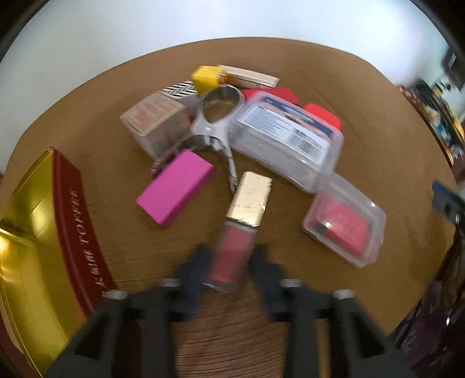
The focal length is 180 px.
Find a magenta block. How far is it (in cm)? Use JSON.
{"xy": [175, 187], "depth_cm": 13.4}
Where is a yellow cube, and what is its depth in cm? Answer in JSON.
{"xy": [205, 76], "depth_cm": 16.5}
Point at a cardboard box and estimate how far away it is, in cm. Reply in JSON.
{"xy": [155, 120], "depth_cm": 12.4}
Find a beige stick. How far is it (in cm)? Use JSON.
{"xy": [250, 76], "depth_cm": 17.7}
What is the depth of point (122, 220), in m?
0.146
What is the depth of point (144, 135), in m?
0.120
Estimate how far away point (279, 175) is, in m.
0.152
